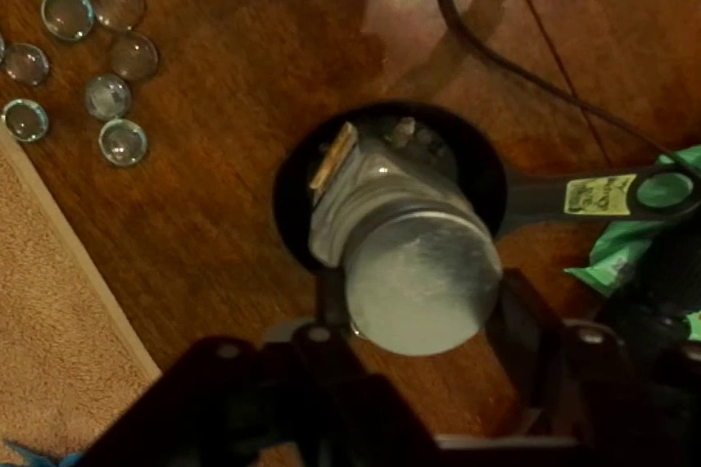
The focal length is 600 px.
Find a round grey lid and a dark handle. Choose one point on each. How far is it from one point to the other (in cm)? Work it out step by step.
Round grey lid: at (422, 265), depth: about 16.1 cm
Dark handle: at (594, 195), depth: about 23.8 cm
Offset across the image: about 8.6 cm
Depth offset = 23.8 - 16.1 = 7.7 cm
Distance = sqrt(offset across the image^2 + depth offset^2) = sqrt(8.6^2 + 7.7^2) = 11.5 cm
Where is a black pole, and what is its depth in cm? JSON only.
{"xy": [685, 269], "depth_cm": 24.3}
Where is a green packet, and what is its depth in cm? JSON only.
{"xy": [623, 242], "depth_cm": 27.4}
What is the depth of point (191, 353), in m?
0.12
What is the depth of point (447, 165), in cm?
26.2
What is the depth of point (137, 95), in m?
0.26
